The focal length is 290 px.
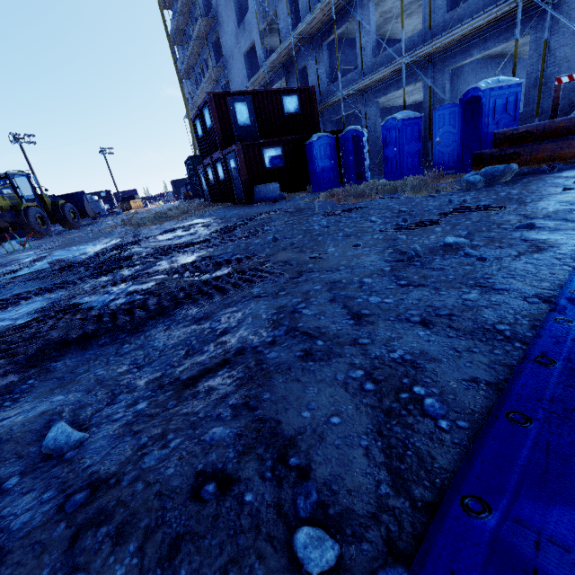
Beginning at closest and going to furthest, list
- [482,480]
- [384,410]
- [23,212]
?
[482,480]
[384,410]
[23,212]

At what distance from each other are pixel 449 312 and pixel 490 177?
603 centimetres

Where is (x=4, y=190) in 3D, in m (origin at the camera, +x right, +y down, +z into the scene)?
(-17.39, -5.93, 17.64)

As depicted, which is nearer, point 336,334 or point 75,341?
point 336,334

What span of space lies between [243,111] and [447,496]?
16920 millimetres

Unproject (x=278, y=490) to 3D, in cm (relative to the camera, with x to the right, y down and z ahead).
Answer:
(-3, 65, 92)

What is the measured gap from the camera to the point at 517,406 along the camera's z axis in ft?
3.35

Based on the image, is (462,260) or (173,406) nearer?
(173,406)

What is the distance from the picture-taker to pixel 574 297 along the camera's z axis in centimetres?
158

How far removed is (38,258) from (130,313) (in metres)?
7.94

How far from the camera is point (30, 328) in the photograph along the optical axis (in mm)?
2961

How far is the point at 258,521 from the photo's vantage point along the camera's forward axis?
0.84 meters

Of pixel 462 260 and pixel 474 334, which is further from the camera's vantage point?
pixel 462 260

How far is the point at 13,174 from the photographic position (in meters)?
18.5

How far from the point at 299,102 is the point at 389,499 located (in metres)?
18.3

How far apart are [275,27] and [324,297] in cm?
3012

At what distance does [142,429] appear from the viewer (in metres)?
1.33

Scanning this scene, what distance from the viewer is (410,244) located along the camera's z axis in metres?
3.10

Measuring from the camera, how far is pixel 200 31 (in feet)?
98.8

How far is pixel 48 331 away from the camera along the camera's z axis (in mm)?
2604

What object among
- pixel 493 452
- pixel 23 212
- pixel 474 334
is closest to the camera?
pixel 493 452

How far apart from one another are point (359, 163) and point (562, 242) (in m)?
12.9

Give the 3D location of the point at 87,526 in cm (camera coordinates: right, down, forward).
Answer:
(-64, 76, 92)
